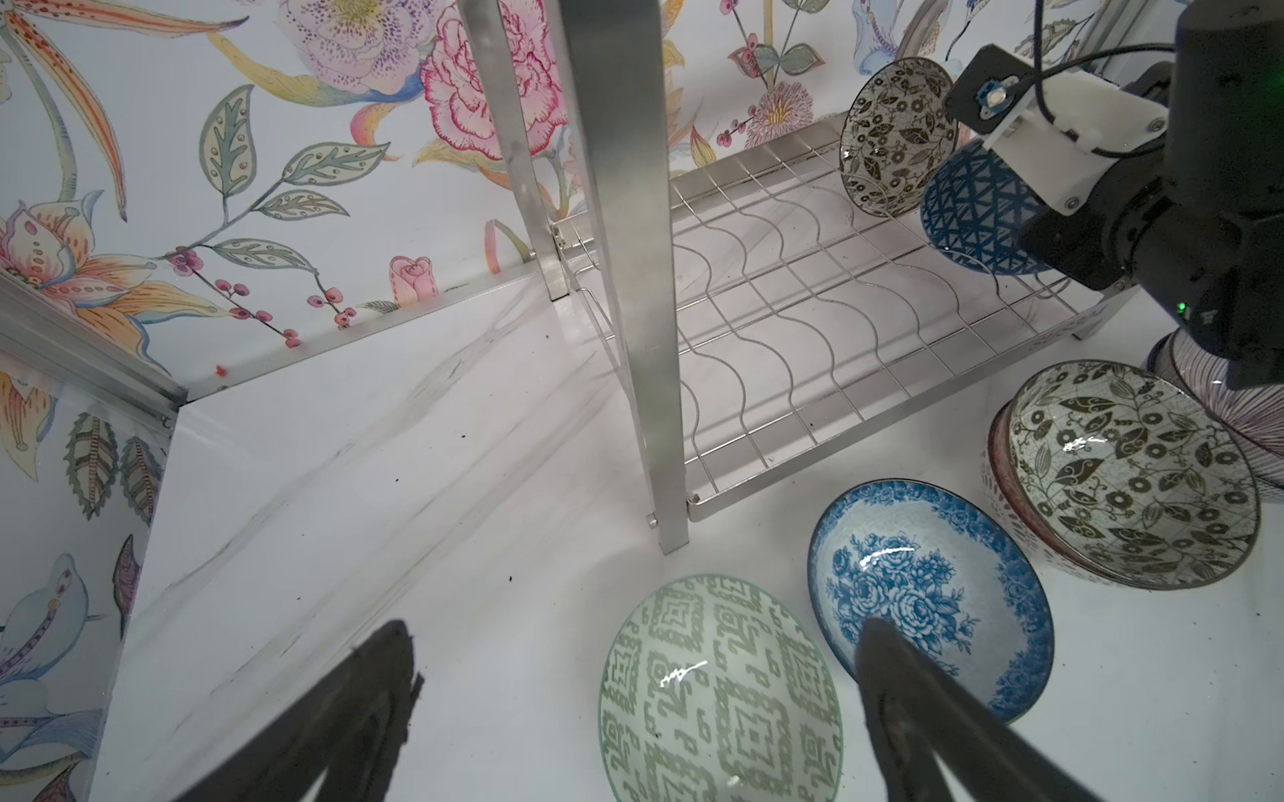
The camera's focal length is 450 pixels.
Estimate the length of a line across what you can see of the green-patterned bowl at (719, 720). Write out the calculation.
Actual size ≈ 12.0 cm
Opposite edges: (601, 688), (834, 688)
Size in the image = 834 - 601 = 233 px
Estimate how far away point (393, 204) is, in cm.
43.6
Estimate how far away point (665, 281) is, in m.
0.133
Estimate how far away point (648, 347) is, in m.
0.151
